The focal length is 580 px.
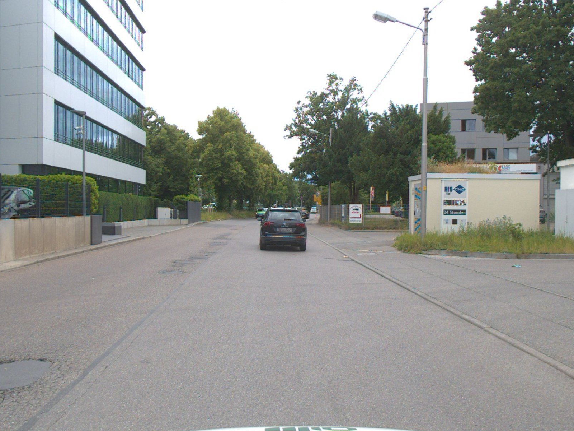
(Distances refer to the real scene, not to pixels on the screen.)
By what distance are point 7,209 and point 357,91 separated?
51177mm

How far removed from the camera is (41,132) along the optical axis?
3043 centimetres

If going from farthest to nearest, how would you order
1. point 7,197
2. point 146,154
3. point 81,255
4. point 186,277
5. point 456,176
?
point 146,154 > point 456,176 > point 81,255 > point 7,197 > point 186,277

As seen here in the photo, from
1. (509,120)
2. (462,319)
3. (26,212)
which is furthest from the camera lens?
(509,120)

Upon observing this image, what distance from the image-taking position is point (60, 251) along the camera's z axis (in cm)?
1852

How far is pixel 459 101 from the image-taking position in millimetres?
65619

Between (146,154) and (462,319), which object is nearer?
(462,319)

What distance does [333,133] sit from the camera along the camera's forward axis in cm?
5248

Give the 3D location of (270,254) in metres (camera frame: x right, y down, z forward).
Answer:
(-0.59, 1.31, 20.53)

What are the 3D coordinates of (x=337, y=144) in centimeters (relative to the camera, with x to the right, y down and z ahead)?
(441, -596, 5071)

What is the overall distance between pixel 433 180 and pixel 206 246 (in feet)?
32.2

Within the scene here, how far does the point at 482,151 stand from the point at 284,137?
22.1 metres

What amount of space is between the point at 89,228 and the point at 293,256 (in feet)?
25.9

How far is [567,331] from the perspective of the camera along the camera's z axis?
25.0 feet

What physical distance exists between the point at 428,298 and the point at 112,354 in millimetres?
6388

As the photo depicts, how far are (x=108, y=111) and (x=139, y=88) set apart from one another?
1128cm

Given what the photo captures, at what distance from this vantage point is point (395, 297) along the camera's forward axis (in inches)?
423

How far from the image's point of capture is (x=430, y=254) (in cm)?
1933

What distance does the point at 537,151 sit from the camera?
103 feet

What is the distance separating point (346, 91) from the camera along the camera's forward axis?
62.4m

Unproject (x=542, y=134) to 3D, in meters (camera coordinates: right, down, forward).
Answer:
(13.31, -4.02, 30.32)

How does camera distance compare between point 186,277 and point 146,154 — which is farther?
point 146,154
